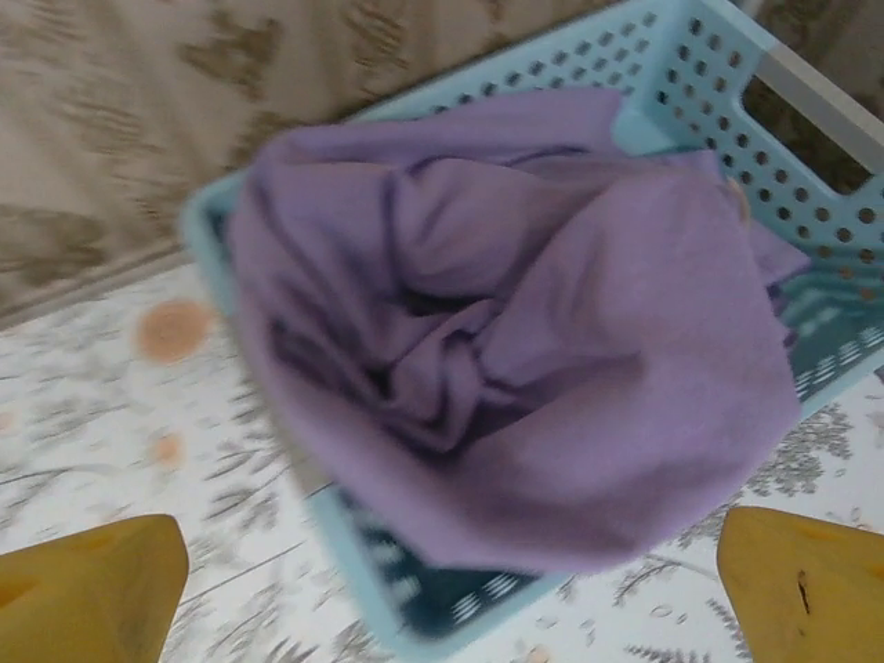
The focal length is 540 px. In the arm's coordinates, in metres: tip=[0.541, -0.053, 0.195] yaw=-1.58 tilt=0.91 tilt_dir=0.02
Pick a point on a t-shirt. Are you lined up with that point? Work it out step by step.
T-shirt: pixel (553, 318)
Where the gripper would land if it went straight down: (459, 562)
Gap right in the image ~ 0.036 m
Gap up in the image ~ 0.084 m
Image right, in the arm's axes = (cos(yaw), sin(yaw)) = (cos(-1.58), sin(-1.58)) = (-0.009, -1.000)
Image up, in the arm's axes = (-sin(yaw), cos(yaw)) = (1.000, -0.009)
Move = gap right * image right + gap up * image up = 0.036 * (-0.009, -1.000) + 0.084 * (1.000, -0.009) = (0.084, -0.037) m
New position = tip + move = (0.541, -0.053) + (0.084, -0.037) = (0.625, -0.090) m
Length of the move = sqrt(0.084**2 + (-0.037)**2) = 0.092 m
Lined up (within 0.02 m)? 0.092 >= 0.02, so no
